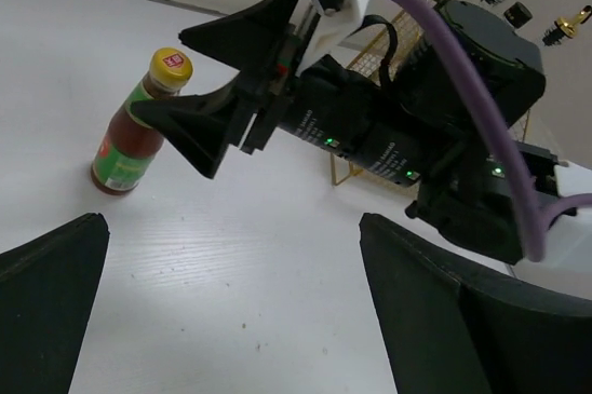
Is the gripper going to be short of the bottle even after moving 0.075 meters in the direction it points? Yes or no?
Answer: yes
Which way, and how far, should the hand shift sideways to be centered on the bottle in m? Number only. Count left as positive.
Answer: 0.102
